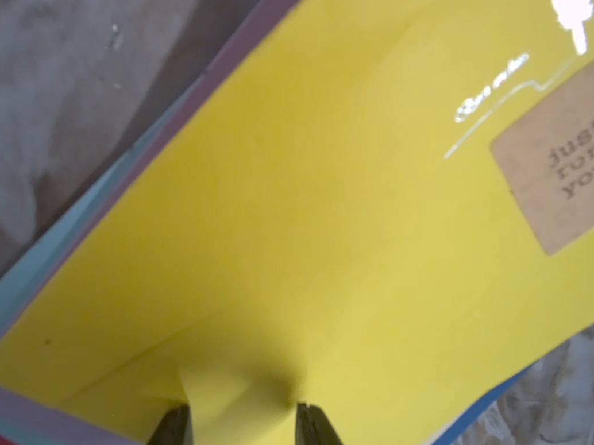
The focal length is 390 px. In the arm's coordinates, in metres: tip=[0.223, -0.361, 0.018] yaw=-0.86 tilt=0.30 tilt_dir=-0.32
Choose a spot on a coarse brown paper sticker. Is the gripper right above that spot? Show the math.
Coarse brown paper sticker: at (581, 154)
Where the gripper would land: (244, 426)
Offset right in the image ≈ 0.076 m
Offset up in the image ≈ 0.061 m
Image right, in the arm's axes = (cos(yaw), sin(yaw)) = (cos(-0.86), sin(-0.86)) = (0.652, -0.758)
Image up, in the arm's axes = (-sin(yaw), cos(yaw)) = (0.758, 0.652)
Move = offset right * image right + offset up * image up = 0.076 * (0.652, -0.758) + 0.061 * (0.758, 0.652) = (0.096, -0.018) m
Goal = tip + move = (0.223, -0.361) + (0.096, -0.018) = (0.319, -0.379) m
Length of the move = sqrt(0.096^2 + (-0.018)^2) = 0.098 m
Lined up (within 0.02 m)? 0.098 >= 0.02, so no
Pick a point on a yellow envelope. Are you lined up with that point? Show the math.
Yellow envelope: at (298, 207)
Where the gripper would land: (244, 426)
Offset right in the image ≈ 0.010 m
Offset up in the image ≈ 0.053 m
Image right, in the arm's axes = (cos(yaw), sin(yaw)) = (cos(-0.86), sin(-0.86)) = (0.652, -0.758)
Image up, in the arm's axes = (-sin(yaw), cos(yaw)) = (0.758, 0.652)
Move = offset right * image right + offset up * image up = 0.010 * (0.652, -0.758) + 0.053 * (0.758, 0.652) = (0.047, 0.027) m
Goal = tip + move = (0.223, -0.361) + (0.047, 0.027) = (0.270, -0.334) m
Length of the move = sqrt(0.047^2 + 0.027^2) = 0.054 m
Lined up (within 0.02 m)? 0.054 >= 0.02, so no
